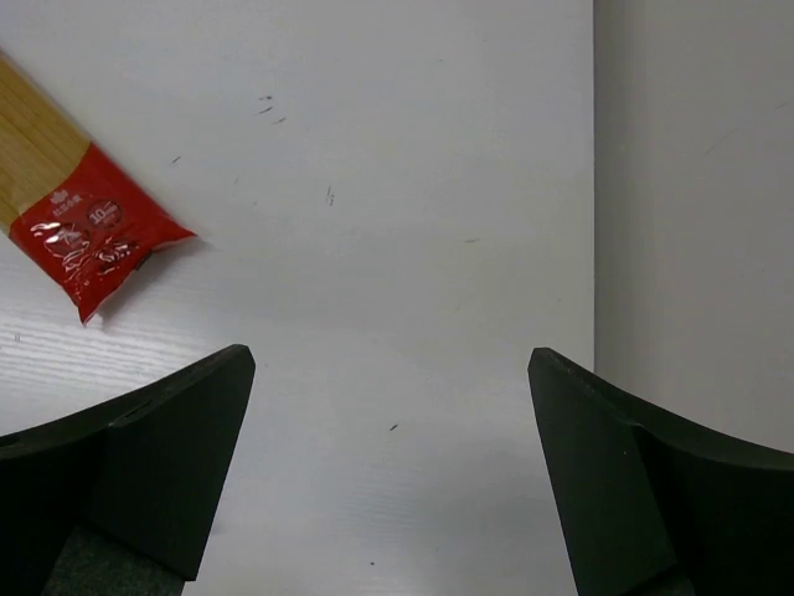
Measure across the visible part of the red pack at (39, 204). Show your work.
Real size ≈ 7.9 cm
Opposite edges: (9, 236), (95, 145)
Size in pixels = √((95 - 9)² + (236 - 145)²) = 125 px
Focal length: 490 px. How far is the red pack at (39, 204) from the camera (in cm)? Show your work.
Distance from the camera = focal length × real size / size in pixels = 490 × 7.9 / 125 = 31.0 cm
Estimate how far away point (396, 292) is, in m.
0.37
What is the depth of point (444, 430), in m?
0.35
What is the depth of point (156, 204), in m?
0.33
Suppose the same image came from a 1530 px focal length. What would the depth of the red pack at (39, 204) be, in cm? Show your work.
Distance from the camera = focal length × real size / size in pixels = 1530 × 7.9 / 125 = 96.7 cm
